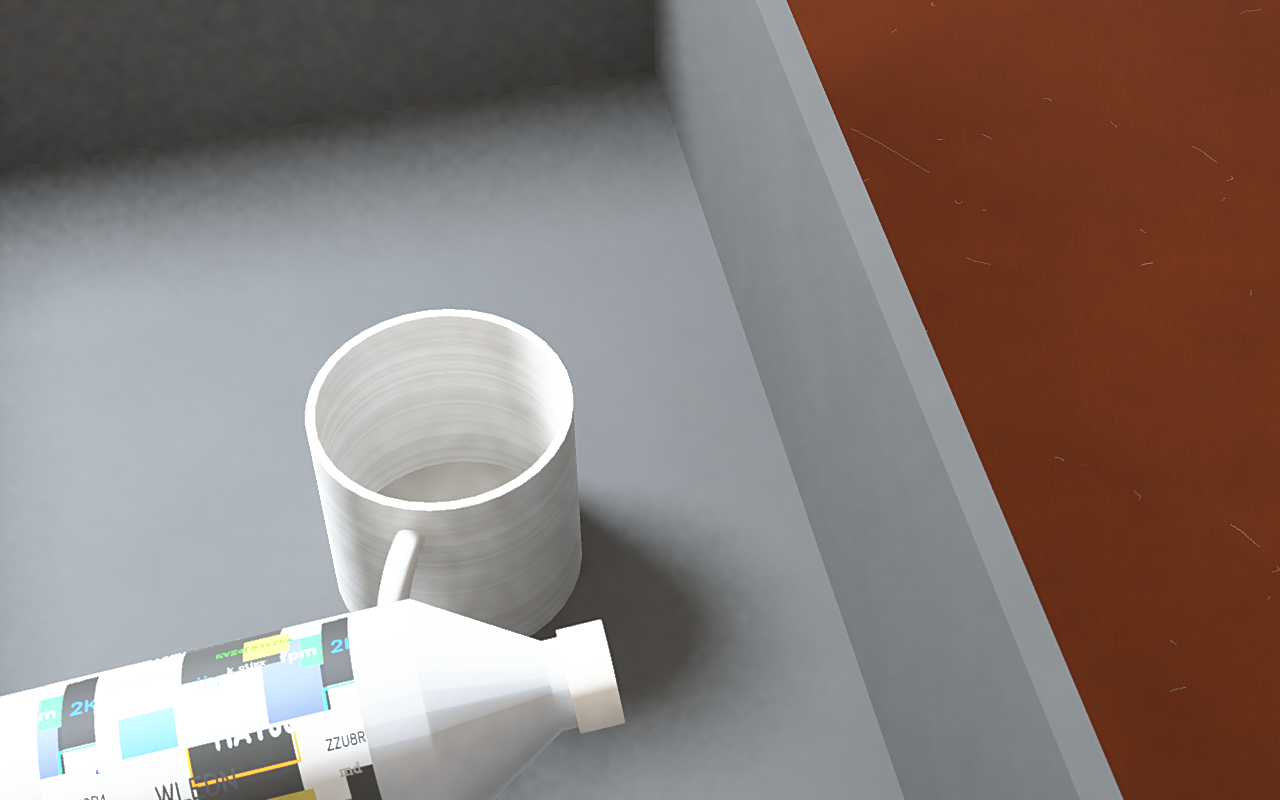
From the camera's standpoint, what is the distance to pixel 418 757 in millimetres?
566

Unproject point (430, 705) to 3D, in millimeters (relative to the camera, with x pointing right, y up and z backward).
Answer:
(-56, -82, -567)

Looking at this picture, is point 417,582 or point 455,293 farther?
point 455,293

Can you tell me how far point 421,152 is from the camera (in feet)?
3.046

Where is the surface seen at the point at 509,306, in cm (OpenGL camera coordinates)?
(-5.3, 3.8, -86.5)

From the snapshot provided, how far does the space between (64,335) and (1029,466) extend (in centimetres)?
38.9

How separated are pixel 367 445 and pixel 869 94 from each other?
0.312 metres

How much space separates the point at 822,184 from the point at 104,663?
12.05 inches

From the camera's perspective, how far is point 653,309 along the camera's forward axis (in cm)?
86.3

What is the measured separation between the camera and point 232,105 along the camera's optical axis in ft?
3.041

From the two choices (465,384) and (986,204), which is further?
(986,204)

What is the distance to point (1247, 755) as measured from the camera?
28.42 inches

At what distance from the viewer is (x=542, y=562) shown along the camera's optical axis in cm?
73.3

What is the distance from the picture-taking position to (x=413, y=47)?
924mm

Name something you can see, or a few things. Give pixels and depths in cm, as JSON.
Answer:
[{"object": "mug", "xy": [449, 443], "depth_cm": 79.7}]

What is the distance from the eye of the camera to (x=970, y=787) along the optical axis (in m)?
0.620

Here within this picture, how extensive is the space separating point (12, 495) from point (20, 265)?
126 mm
